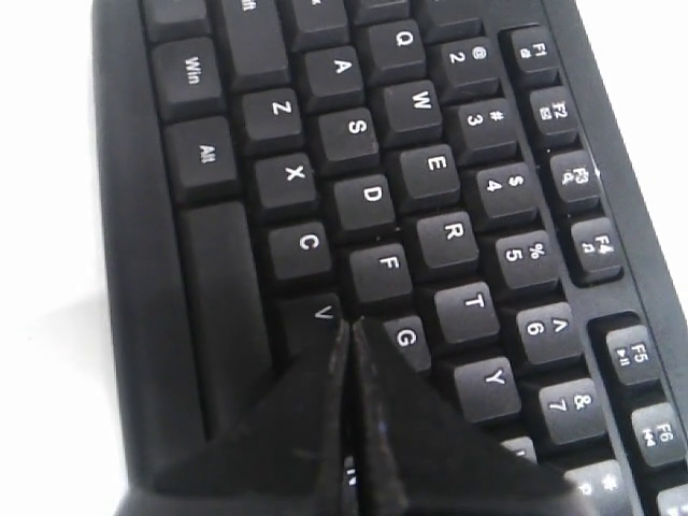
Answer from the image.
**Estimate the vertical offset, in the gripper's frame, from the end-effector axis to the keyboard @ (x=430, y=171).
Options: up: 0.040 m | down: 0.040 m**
up: 0.040 m

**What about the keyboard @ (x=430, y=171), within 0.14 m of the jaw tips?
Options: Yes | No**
Yes

